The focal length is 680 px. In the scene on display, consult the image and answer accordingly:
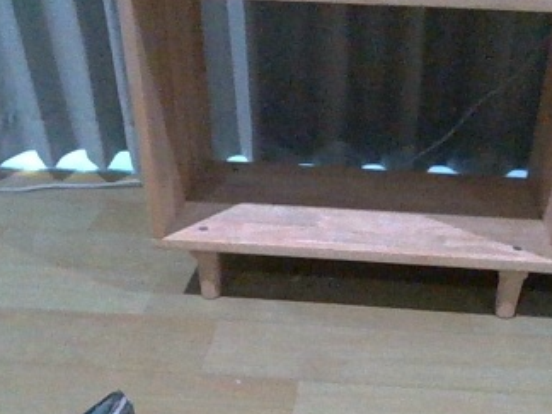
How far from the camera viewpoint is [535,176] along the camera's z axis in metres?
1.081

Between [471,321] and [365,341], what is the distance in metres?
0.171

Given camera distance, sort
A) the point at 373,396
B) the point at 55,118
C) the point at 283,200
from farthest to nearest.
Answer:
the point at 55,118, the point at 283,200, the point at 373,396

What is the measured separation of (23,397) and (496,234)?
0.701 metres

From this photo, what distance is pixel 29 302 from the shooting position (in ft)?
3.586

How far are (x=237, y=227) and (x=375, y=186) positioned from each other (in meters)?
0.255

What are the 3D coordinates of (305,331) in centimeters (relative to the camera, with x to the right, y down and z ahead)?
(4.5, 18.6, 100.5)

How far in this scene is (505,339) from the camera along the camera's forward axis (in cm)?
96.1

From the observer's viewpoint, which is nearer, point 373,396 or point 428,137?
point 373,396

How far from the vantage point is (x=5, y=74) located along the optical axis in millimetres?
1333

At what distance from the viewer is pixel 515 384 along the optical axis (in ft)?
2.872

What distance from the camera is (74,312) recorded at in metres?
1.066

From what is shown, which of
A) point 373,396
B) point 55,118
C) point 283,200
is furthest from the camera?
point 55,118

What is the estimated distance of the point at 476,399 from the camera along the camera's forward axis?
85.3 cm

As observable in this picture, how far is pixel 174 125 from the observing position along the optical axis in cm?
101.2

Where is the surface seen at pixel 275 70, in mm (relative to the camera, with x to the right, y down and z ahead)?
(2, -226, 1177)

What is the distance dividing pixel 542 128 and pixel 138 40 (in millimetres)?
612

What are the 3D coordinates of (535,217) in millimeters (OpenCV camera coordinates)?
(411, 15, 1045)

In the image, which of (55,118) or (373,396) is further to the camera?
(55,118)

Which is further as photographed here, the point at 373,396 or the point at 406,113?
the point at 406,113

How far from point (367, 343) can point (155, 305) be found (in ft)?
1.113

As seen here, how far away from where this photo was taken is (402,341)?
973 mm

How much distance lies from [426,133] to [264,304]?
41.0 cm
